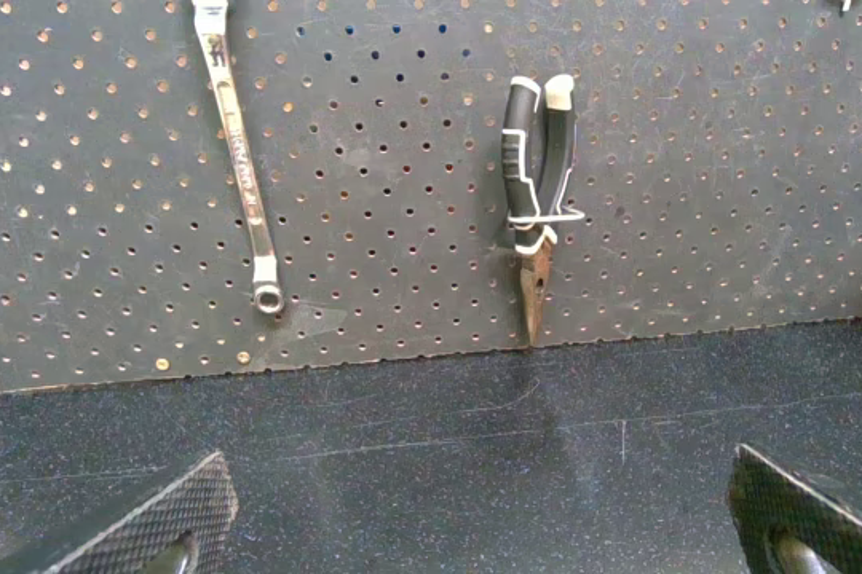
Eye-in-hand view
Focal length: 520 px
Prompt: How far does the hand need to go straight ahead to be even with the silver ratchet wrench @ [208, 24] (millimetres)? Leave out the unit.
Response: 208

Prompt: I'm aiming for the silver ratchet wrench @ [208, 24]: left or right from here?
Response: left

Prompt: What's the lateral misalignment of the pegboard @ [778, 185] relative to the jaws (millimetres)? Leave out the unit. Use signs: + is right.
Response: 193

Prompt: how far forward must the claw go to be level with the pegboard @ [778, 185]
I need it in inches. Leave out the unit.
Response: 11.3

